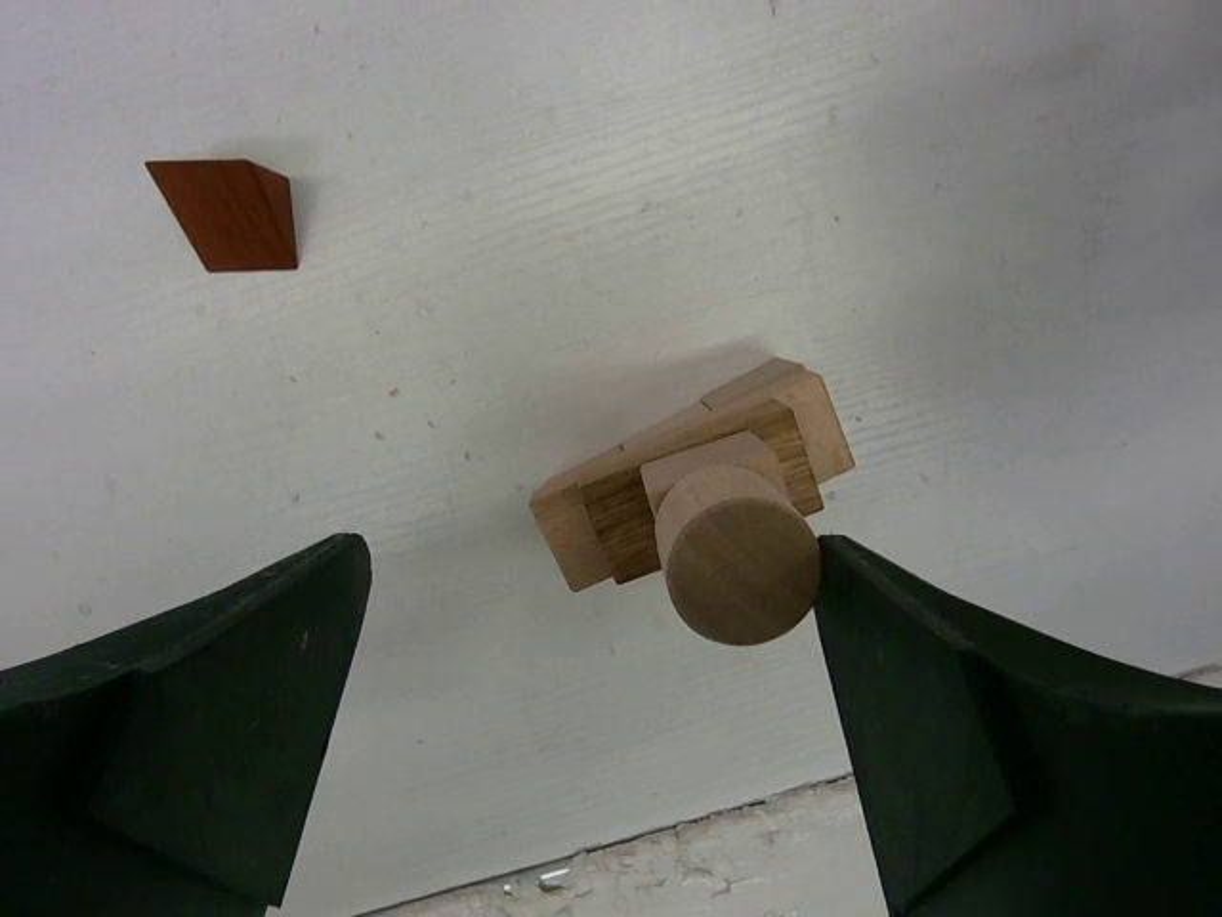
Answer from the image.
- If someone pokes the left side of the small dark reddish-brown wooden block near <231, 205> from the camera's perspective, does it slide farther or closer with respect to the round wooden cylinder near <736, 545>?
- closer
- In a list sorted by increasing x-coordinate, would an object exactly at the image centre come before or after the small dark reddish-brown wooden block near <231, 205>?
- after
